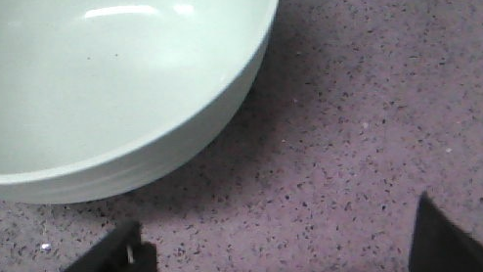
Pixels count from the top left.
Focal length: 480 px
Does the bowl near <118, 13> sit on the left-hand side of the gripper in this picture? Yes
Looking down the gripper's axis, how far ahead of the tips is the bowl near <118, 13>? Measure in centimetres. Approximately 21.4 centimetres
